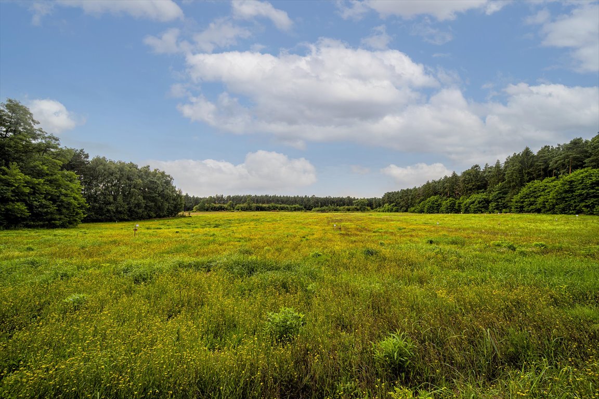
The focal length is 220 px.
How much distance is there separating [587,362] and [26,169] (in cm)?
4759

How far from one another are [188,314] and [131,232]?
82.6 ft

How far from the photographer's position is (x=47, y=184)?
1168 inches

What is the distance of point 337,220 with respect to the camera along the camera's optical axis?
4416 cm

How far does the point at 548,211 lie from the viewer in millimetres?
48594

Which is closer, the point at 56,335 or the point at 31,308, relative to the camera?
the point at 56,335

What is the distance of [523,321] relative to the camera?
4.54 metres

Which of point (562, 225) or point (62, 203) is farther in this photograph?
point (62, 203)

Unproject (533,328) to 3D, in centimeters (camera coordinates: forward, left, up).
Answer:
(429, -458, -253)

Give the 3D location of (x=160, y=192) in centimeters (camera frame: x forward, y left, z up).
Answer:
(6097, 3854, 195)

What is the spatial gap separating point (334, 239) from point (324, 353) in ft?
45.7

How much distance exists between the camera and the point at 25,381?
2.93m

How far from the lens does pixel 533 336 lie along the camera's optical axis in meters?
4.02

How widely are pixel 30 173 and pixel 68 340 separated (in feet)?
132

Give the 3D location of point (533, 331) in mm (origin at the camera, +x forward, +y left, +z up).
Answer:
(4145, -4429, -2492)

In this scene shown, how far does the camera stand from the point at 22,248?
43.0 feet

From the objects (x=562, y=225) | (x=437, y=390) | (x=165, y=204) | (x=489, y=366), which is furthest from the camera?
(x=165, y=204)

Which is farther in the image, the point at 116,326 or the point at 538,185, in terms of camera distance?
the point at 538,185

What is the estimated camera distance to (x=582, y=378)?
285 cm

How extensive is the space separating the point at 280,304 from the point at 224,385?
284 cm

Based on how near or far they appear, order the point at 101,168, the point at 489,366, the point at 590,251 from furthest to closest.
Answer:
the point at 101,168, the point at 590,251, the point at 489,366

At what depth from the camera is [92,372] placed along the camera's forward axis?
10.6ft

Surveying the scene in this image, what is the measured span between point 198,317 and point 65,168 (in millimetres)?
64578
